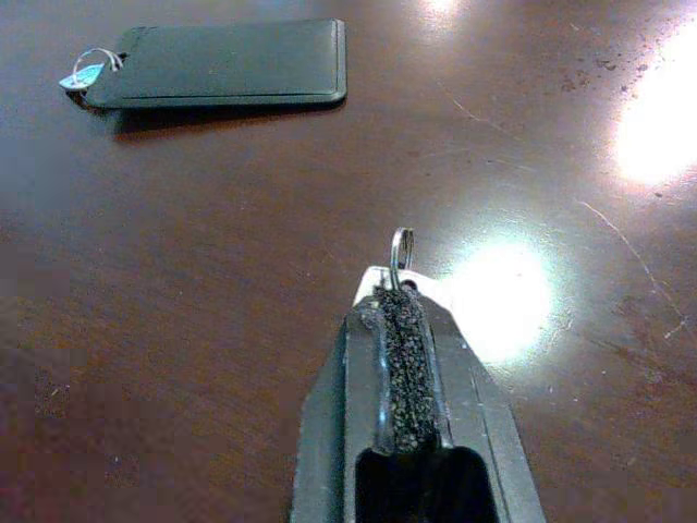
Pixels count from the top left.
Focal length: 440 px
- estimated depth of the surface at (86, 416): 117 mm
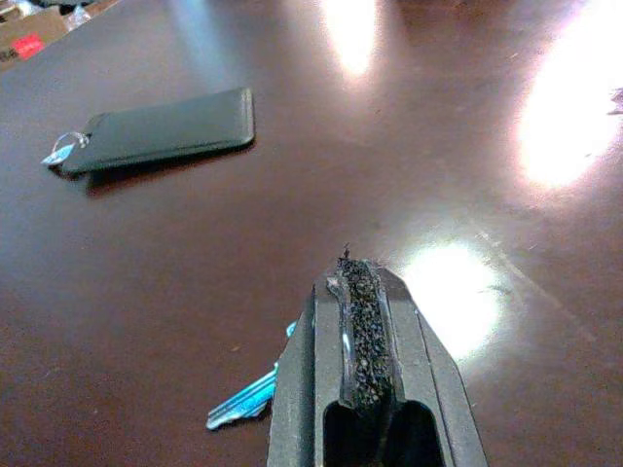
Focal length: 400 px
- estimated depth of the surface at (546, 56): 219 mm
